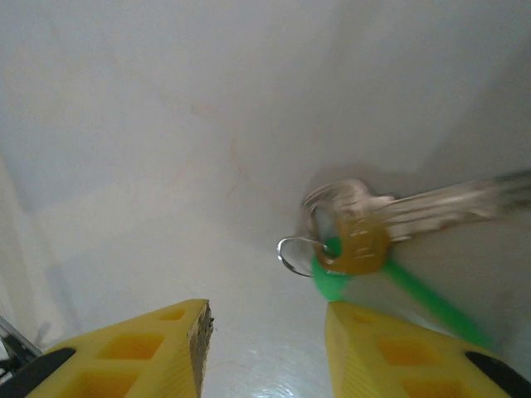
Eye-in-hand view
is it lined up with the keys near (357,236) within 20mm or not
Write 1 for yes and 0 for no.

0

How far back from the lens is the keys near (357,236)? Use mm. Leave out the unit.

86

